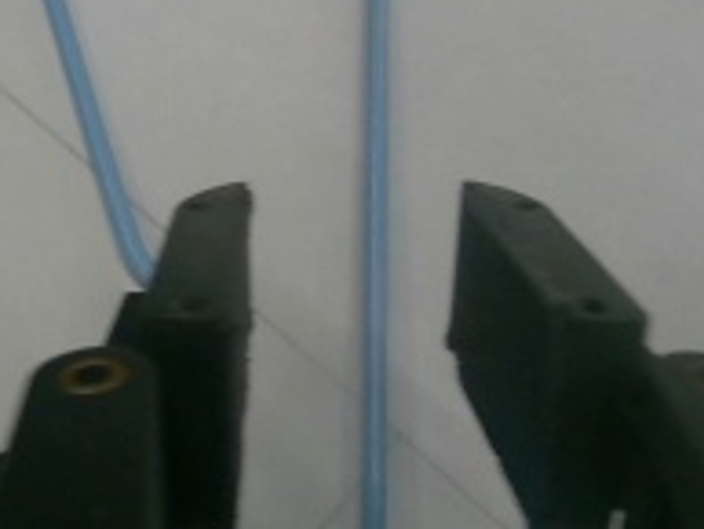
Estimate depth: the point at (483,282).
Maybe 0.096m.
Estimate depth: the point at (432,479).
Maybe 0.145m.
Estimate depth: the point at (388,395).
Maybe 0.151m.
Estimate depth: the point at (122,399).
Maybe 0.068m.
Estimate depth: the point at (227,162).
Maybe 0.169m.
